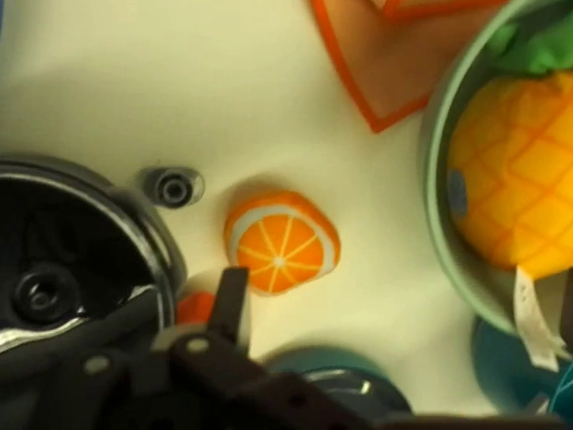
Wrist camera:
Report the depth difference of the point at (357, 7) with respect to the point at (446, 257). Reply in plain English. In this image, the point at (357, 7) is behind the point at (446, 257) by roughly 4.1 centimetres.
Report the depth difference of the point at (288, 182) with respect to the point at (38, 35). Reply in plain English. In this image, the point at (288, 182) is behind the point at (38, 35) by roughly 4.4 centimetres.
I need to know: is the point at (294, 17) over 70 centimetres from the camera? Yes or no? no
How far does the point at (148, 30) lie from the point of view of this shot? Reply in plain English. The distance from the camera to the point at (148, 30) is 28.1 centimetres.
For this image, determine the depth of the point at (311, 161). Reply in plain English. The distance from the camera to the point at (311, 161) is 31.6 centimetres.
